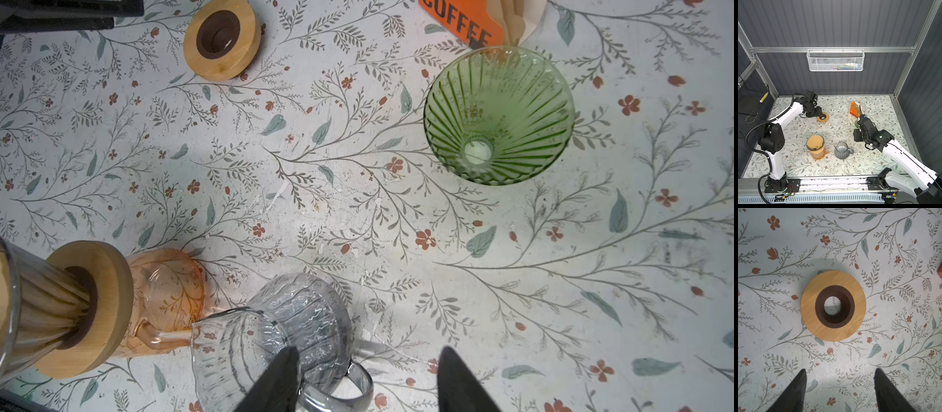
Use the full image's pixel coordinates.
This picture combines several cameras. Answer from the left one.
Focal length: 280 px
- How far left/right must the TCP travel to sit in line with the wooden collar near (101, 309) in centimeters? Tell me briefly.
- Best guess: 20.5 centimetres left.
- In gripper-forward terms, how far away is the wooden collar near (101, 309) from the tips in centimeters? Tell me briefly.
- 9.9 centimetres.
